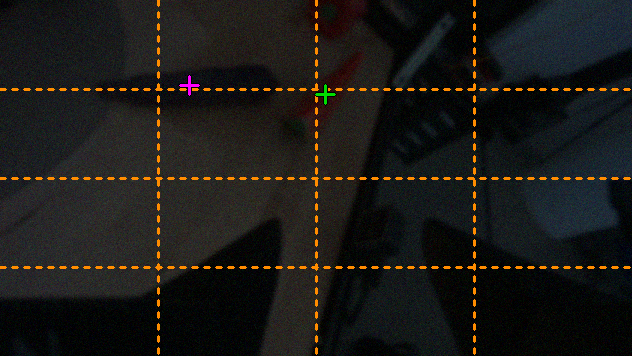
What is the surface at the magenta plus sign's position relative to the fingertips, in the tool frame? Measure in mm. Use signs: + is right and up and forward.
(-125, 39, 195)
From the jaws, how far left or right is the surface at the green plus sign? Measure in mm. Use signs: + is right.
-4
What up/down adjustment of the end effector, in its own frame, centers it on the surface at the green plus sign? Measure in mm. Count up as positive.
26
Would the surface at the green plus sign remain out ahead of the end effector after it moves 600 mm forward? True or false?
false
